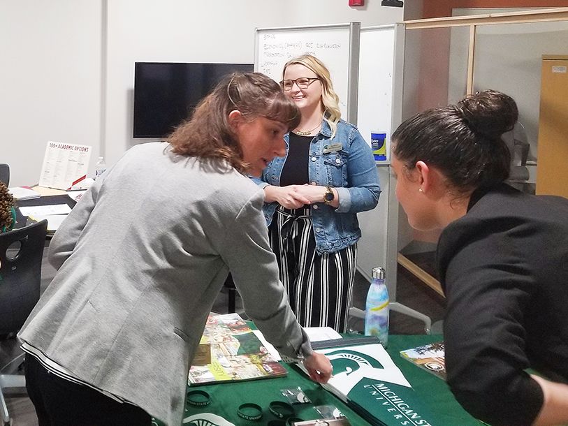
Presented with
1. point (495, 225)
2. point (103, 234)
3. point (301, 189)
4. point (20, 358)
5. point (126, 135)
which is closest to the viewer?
point (495, 225)

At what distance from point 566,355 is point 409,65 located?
10.5ft

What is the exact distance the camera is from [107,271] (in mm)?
1230

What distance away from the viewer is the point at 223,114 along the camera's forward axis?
1.35 meters

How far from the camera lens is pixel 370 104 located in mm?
4121

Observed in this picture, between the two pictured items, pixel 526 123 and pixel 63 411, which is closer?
pixel 63 411

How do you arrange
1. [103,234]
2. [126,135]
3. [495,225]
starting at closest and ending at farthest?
[495,225]
[103,234]
[126,135]

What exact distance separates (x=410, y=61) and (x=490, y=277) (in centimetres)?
325

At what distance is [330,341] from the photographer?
5.68 ft

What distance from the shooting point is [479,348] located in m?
0.92

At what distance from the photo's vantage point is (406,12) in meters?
4.58

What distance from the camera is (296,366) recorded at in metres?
1.60

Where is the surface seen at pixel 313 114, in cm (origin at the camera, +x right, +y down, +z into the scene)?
(12, -40, 251)

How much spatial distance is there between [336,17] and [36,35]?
2491 millimetres

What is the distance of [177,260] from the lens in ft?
4.07

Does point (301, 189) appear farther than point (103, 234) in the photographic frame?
Yes

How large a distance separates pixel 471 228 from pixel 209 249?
1.70 feet

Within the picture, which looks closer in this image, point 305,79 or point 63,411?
point 63,411

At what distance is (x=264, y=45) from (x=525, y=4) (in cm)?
197

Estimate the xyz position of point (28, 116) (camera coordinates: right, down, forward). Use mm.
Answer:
(-2161, -820, 5289)

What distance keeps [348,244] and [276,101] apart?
1193 mm

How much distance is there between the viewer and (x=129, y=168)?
131 cm

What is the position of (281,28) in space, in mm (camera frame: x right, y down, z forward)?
(-13, -1128, 3826)
